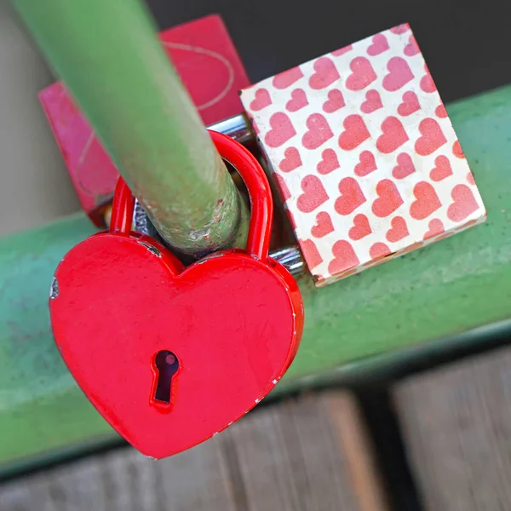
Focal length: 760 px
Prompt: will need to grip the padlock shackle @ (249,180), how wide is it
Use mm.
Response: 33

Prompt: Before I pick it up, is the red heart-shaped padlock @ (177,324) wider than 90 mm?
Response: No.

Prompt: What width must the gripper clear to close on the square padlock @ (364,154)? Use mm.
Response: 48

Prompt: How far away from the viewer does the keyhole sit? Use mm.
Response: 160

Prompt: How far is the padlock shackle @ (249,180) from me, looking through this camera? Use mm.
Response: 160

